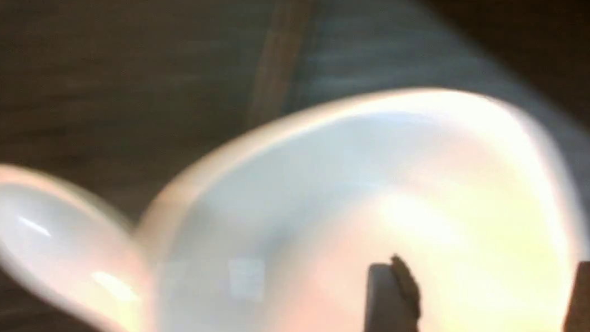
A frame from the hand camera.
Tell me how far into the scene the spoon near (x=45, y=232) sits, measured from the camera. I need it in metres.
0.188 m
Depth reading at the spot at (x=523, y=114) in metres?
0.184 m
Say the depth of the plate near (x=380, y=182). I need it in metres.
0.182 m
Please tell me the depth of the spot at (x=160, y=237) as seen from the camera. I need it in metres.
0.185 m
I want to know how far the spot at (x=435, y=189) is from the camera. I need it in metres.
0.181 m
